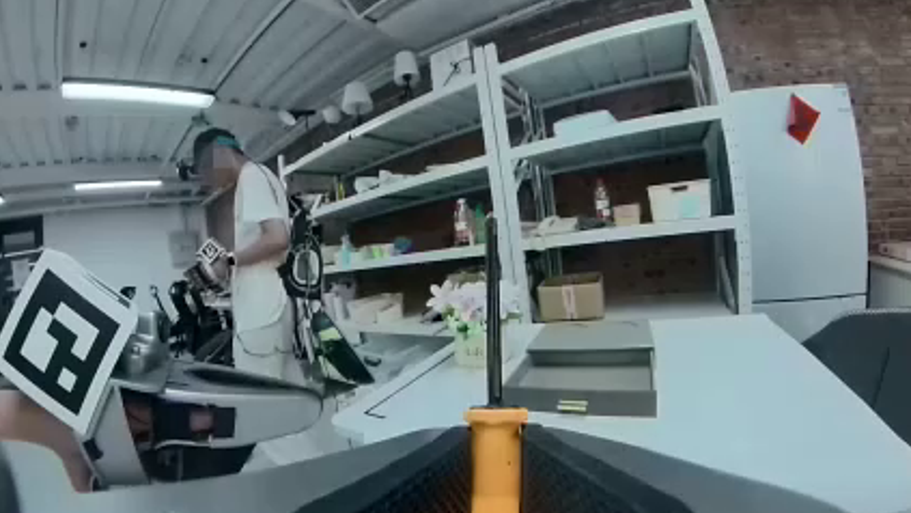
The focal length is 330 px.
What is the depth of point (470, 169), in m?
1.546
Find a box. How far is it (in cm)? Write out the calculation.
Position in the image: (576, 294)
Opposite edges: (539, 299), (601, 296)
Span in the image = sqrt((601 - 539)**2 + (299 - 296)**2) = 62 px
Real span ~ 27.6 cm
Depth = focal length * real span / span in the image = 330 * 27.6 / 62 = 146.9 cm
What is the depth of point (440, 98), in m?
1.583
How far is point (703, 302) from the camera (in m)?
1.473
